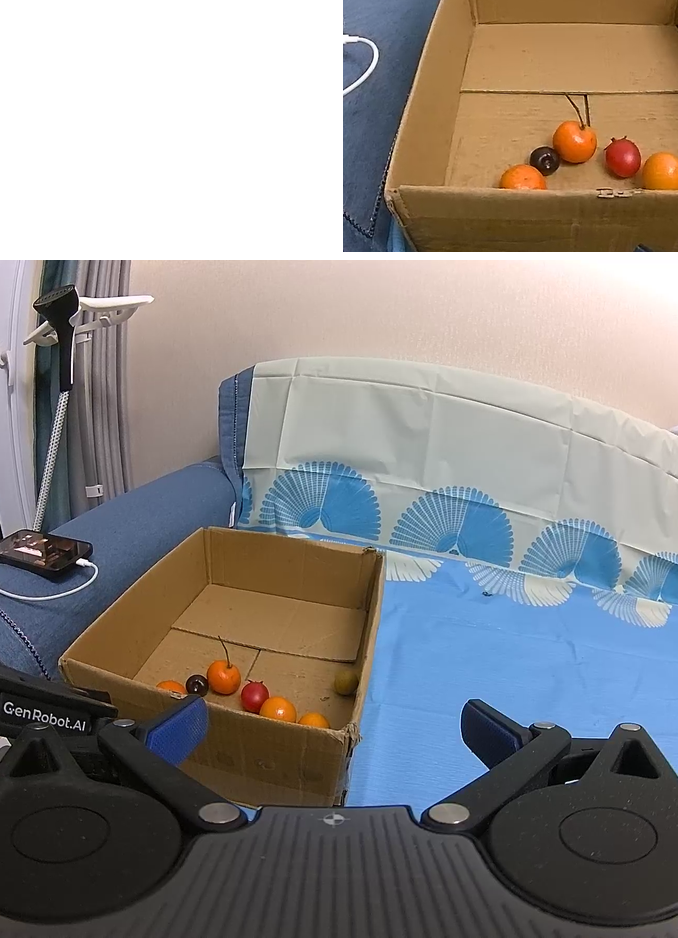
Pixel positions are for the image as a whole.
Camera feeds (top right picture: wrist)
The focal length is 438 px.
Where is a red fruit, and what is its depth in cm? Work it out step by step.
Pixel: (622, 157)
Endpoints: (621, 138), (624, 179)
Size in pixels = √((624 - 621)² + (179 - 138)²) = 41 px
True size ≈ 3.5 cm
Depth = focal length × true size / size in pixels = 438 × 3.5 / 41 = 37.4 cm
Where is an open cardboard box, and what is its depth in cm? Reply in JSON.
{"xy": [584, 235], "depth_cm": 27.7}
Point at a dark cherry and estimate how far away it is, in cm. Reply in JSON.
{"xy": [543, 159], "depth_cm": 37.6}
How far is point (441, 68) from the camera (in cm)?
40.3
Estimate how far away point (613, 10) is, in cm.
51.5
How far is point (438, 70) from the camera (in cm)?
39.7
